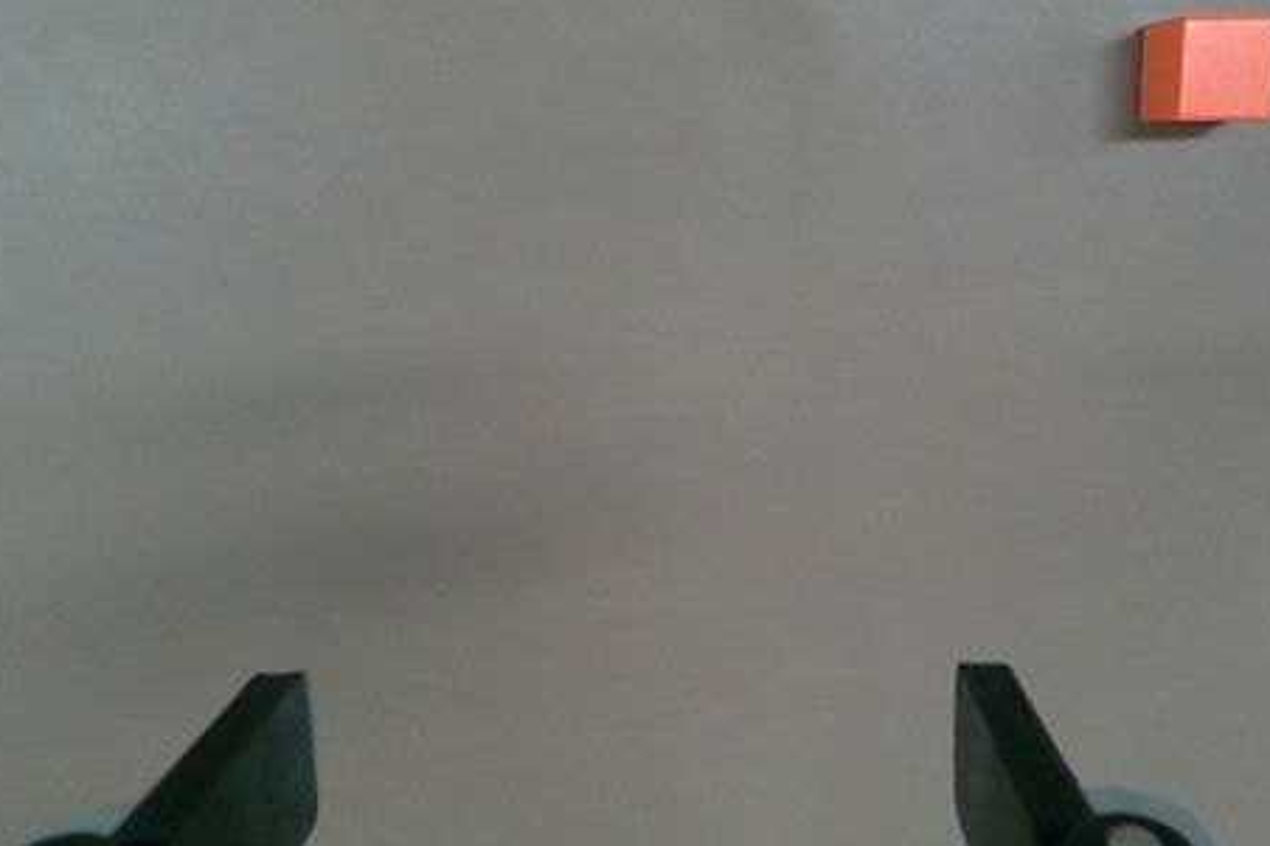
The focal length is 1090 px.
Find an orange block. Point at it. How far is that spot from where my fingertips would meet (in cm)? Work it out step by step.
Where the fingertips would meet: pixel (640, 688), depth ≈ 16.4 cm
Orange block: pixel (1209, 66), depth ≈ 51.2 cm
Ahead = object depth − fingertip depth = 51.2 − 16.4 = 34.8 cm
Right of the fingertips ≈ 24.7 cm
Down from the fingertips ≈ -16.2 cm
Distance = √(ahead² + right² + down²) = √(34.8² + 24.7² + (-16.2)²) = 45.6 cm
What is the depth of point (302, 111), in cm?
55.1
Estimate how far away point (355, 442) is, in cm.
57.7
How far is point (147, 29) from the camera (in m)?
0.543
